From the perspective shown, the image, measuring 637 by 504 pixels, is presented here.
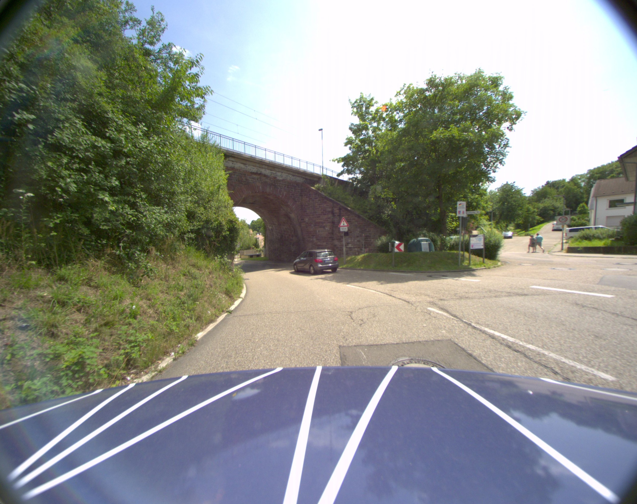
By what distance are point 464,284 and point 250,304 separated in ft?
25.5

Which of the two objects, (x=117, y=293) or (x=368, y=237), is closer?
(x=117, y=293)

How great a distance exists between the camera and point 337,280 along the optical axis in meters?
11.7

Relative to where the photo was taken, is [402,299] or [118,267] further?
[402,299]

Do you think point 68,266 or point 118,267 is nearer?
point 68,266

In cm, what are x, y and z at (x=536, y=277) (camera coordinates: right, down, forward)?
(877, 92, 907)

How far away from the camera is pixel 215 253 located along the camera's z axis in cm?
930

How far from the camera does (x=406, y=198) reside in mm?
15308

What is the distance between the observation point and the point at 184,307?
15.4ft

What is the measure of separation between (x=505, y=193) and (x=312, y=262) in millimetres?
71910

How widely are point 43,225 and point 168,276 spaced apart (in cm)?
264

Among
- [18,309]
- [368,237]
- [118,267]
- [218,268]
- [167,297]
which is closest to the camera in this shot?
[18,309]

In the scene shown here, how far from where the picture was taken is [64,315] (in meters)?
2.98

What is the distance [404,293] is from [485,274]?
581 centimetres

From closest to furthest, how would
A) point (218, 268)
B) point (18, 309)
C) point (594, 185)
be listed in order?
point (18, 309), point (218, 268), point (594, 185)

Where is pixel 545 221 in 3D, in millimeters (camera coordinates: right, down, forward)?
(75891, -10904, 75055)

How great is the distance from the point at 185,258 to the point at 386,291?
283 inches

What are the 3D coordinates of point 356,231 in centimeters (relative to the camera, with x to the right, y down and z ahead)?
(347, -217, 2120)

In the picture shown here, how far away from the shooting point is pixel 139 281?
14.2 feet

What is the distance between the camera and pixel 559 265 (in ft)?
38.6

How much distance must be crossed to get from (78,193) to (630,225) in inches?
1086

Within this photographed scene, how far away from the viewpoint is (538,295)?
244 inches

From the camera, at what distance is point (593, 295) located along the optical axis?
5.85 metres
